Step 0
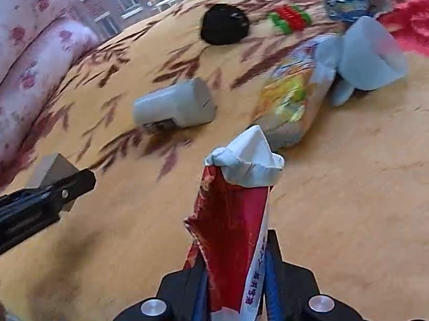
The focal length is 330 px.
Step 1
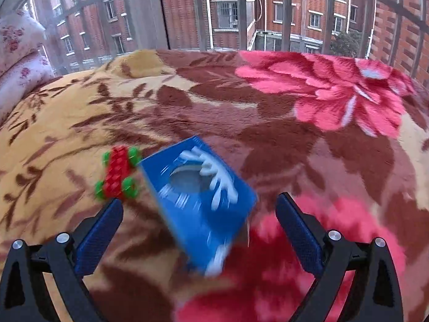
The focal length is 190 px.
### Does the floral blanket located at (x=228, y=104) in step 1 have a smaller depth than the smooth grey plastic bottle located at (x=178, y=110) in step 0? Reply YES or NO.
YES

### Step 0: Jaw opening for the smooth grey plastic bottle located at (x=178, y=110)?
45 mm

